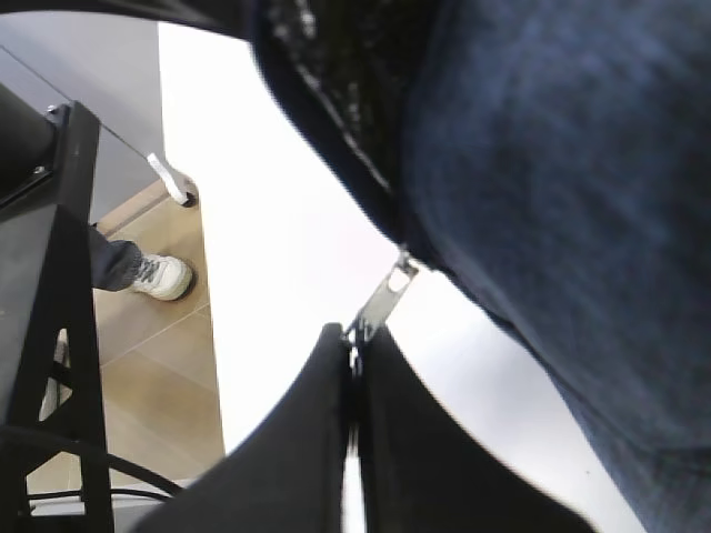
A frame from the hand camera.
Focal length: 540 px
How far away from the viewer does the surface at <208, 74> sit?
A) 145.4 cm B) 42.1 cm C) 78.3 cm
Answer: B
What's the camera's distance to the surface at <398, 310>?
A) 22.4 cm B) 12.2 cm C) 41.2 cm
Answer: A
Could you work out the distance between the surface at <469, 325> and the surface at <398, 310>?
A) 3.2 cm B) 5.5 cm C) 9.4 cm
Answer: A
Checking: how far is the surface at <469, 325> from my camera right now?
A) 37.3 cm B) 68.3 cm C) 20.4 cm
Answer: C
